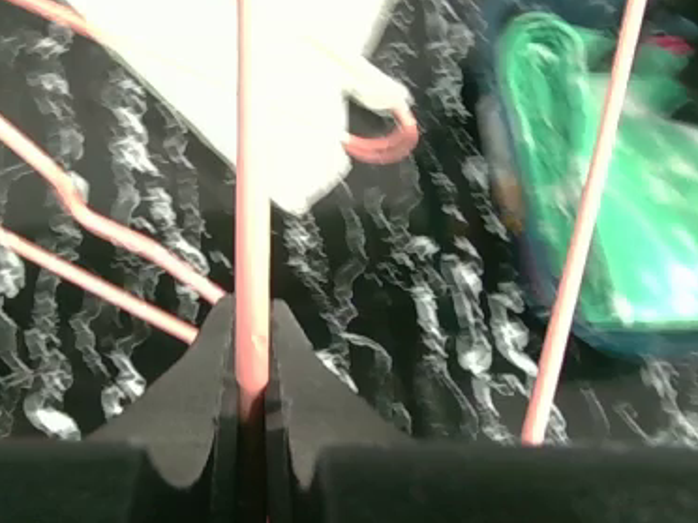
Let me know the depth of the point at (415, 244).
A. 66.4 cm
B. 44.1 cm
A. 66.4 cm

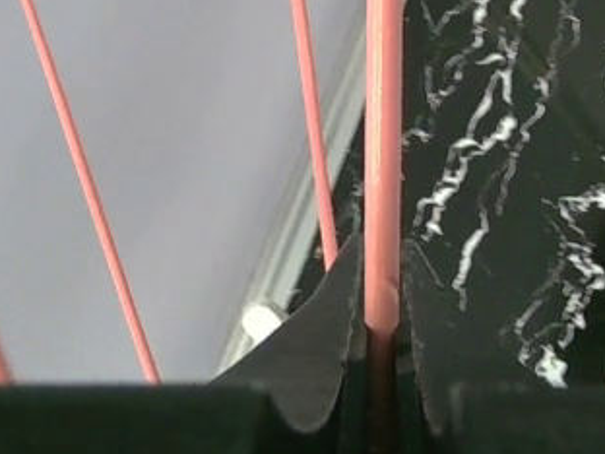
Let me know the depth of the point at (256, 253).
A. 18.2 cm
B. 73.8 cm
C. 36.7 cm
B. 73.8 cm

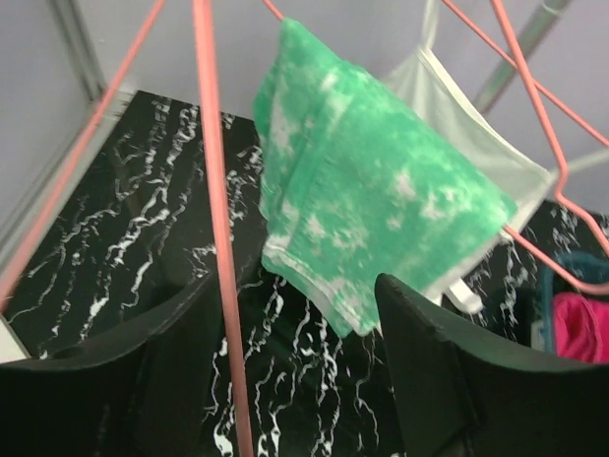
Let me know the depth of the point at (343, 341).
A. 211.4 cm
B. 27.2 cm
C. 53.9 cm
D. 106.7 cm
C. 53.9 cm

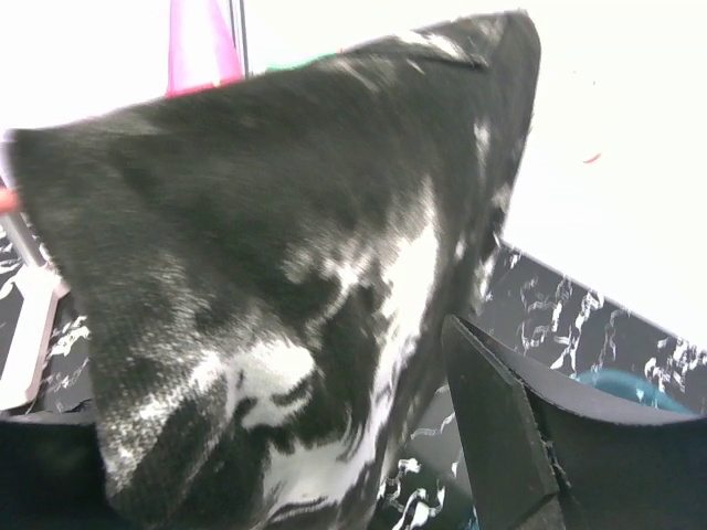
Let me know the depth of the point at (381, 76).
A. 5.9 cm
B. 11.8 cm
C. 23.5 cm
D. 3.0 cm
B. 11.8 cm

